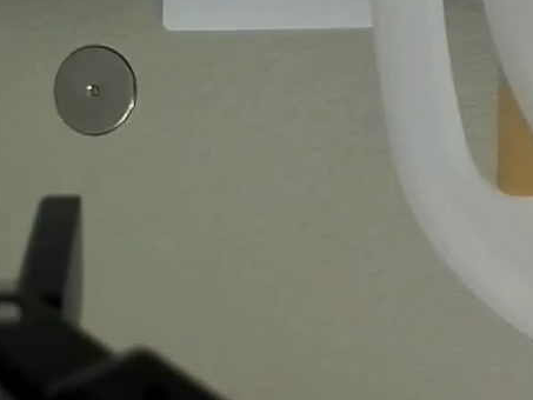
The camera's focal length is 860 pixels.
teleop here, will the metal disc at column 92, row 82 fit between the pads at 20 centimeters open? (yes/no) yes
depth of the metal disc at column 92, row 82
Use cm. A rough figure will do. 94 centimeters
